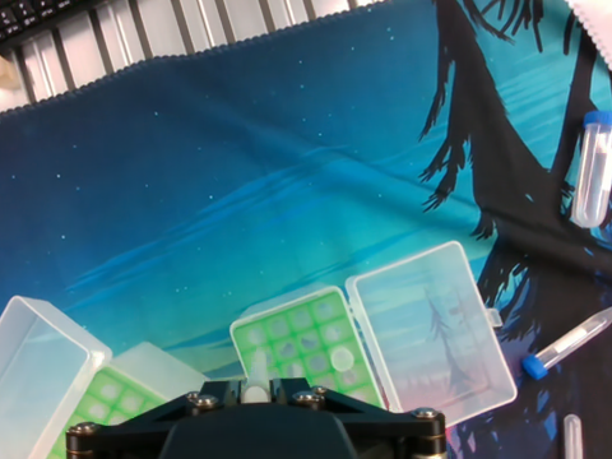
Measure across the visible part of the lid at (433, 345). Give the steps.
Real span: about 15.7 cm
Edges: (402, 262), (462, 420)
Span in the image = sqrt((462 - 402)^2 + (420 - 262)^2) = 169 px
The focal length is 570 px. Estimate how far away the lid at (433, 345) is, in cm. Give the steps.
Depth = focal length * real span / span in the image = 570 * 15.7 / 169 = 53.0 cm
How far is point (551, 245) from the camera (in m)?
0.530
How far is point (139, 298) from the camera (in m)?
0.555
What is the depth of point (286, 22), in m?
0.553
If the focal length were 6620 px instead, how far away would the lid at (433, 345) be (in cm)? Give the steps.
Depth = focal length * real span / span in the image = 6620 * 15.7 / 169 = 615.0 cm
